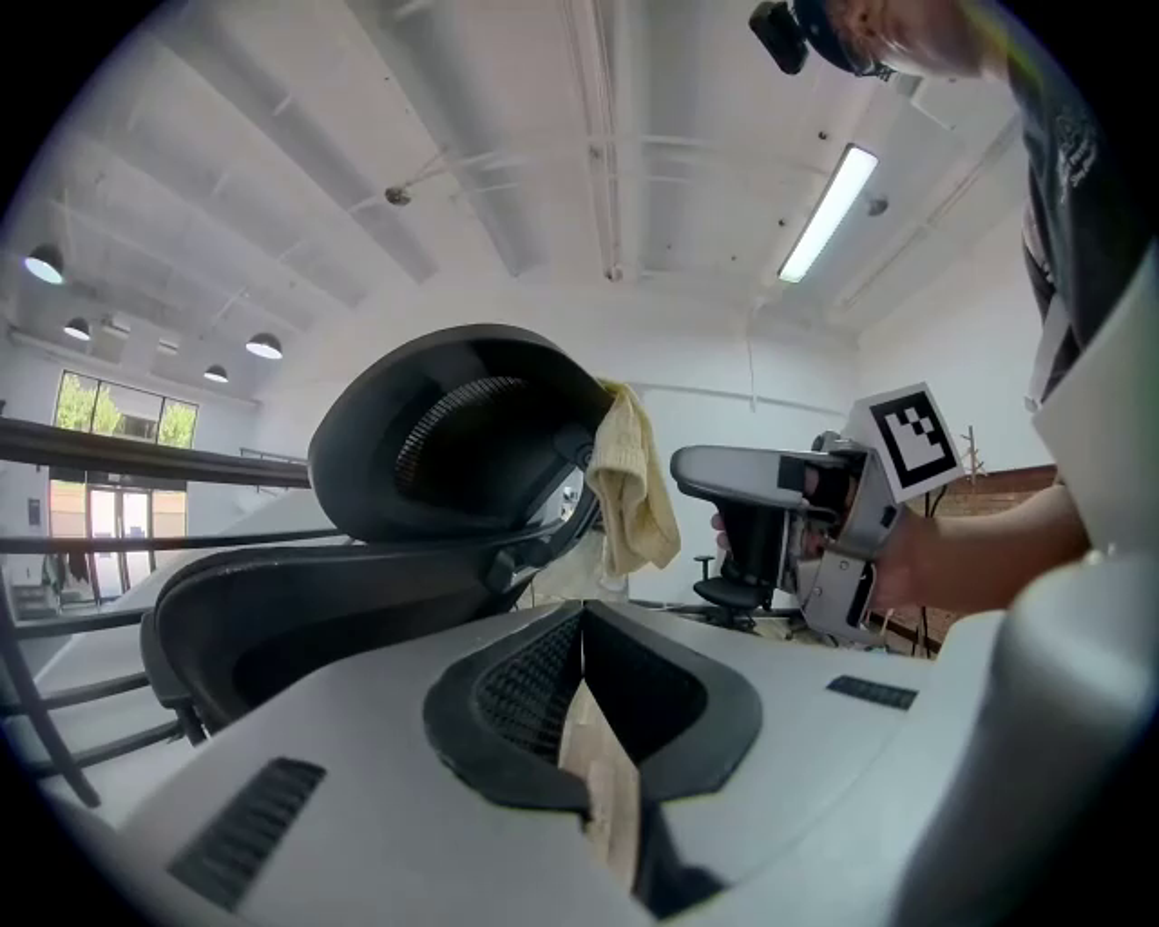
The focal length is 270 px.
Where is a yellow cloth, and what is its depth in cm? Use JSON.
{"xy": [625, 475], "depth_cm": 18.9}
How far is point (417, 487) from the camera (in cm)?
17.2
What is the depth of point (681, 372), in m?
2.590
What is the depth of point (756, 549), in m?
0.172
